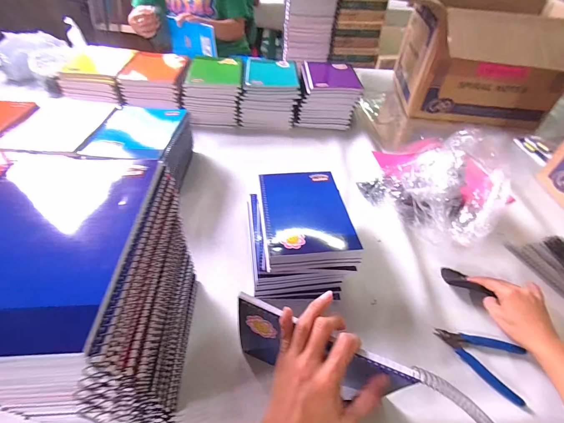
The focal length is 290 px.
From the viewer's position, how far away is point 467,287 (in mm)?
507

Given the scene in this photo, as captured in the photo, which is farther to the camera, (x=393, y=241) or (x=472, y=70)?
(x=472, y=70)

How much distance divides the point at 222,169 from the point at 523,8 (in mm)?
1105

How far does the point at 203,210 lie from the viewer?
0.610 m

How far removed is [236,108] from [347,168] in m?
0.356

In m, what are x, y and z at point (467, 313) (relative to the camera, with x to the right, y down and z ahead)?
(0.302, 0.166, 0.474)

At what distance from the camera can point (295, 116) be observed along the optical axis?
831 millimetres

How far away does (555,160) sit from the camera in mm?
673

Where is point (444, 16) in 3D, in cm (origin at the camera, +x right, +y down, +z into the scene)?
(39.5, -47.6, 71.2)

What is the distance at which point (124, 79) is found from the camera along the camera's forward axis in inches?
31.77

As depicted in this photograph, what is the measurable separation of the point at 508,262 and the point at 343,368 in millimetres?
460

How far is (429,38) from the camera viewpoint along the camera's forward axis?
80.3 cm

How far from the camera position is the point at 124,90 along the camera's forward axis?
811mm

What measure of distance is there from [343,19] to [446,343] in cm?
166.2

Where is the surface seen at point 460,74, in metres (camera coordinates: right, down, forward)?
(0.492, -0.379, 0.806)

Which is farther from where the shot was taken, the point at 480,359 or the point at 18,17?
the point at 18,17

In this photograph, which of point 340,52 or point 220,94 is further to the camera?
point 340,52

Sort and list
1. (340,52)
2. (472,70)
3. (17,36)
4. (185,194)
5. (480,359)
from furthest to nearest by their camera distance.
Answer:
(340,52) → (17,36) → (472,70) → (185,194) → (480,359)

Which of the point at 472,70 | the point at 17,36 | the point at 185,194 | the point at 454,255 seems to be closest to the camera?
the point at 454,255

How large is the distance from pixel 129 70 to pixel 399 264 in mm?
908

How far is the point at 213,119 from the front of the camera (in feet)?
2.753

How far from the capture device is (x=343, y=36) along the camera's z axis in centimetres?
169.0

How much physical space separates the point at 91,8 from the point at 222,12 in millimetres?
677
